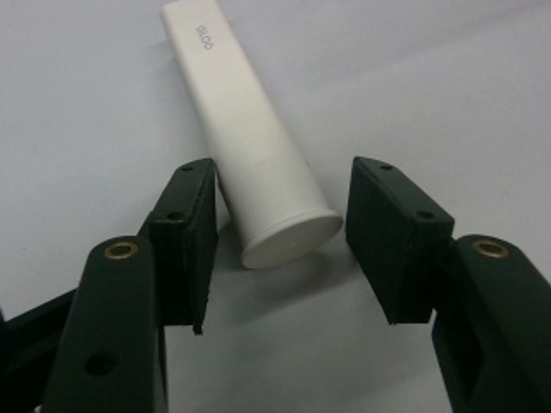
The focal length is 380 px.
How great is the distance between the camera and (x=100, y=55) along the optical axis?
14.0 cm

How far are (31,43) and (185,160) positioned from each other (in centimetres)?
8.6

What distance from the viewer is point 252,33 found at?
0.471ft

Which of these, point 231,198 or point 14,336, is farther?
point 231,198

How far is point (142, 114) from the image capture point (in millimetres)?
128

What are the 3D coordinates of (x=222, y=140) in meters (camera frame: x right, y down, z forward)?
(-0.014, -0.018, 0.101)

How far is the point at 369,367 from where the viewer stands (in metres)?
0.096

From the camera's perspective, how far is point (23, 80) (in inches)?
5.31

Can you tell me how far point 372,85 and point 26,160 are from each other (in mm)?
121

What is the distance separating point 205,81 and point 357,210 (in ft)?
0.187

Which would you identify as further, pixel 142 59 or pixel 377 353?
pixel 142 59

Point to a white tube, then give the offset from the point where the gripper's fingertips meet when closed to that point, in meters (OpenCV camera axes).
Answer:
[240,136], offset (-0.014, -0.021, -0.013)

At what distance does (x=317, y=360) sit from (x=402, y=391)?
0.071 feet

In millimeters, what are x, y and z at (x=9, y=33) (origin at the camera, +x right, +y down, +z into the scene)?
(-108, -70, 145)

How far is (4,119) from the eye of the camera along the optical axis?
12.8 centimetres

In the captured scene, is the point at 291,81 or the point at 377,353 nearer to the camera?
the point at 377,353

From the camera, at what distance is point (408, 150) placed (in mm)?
122

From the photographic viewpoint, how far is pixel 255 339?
0.324 ft
